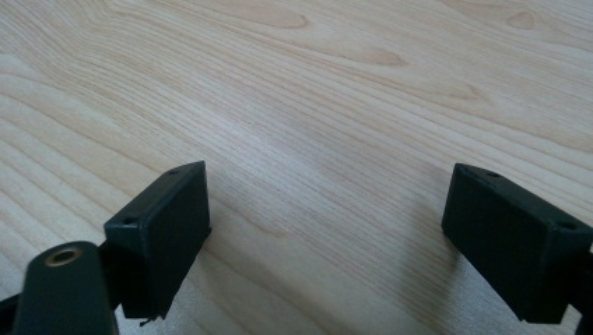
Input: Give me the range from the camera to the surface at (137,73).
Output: 13.4 centimetres
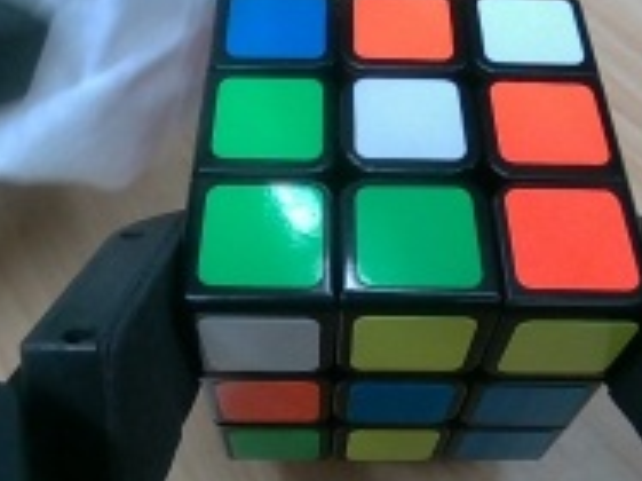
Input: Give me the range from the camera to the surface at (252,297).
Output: 7.4 centimetres
